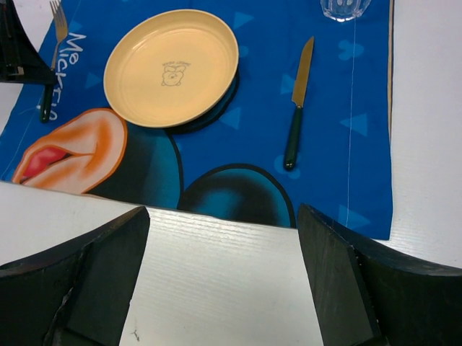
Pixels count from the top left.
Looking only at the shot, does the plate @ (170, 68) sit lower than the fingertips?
No.
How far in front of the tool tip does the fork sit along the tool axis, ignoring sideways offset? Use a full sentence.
The axial distance from the jaws to the fork is 29.5 cm.
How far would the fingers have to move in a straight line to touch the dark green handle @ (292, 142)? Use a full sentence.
The distance from the fingertips to the dark green handle @ (292, 142) is 21.5 cm.
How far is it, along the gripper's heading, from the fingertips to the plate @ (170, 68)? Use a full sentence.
Measured along the approach axis, the fingertips are short of the plate @ (170, 68) by 31.1 cm.
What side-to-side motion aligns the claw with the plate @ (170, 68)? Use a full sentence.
To line the gripper up with the plate @ (170, 68), it needs to move 8.5 cm to the left.
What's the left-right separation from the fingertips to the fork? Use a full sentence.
For the fingers to line up with the fork, the hand should shift 27.8 cm to the left.
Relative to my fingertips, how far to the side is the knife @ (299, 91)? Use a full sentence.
The side offset from the fingertips to the knife @ (299, 91) works out to 9.2 cm to the right.
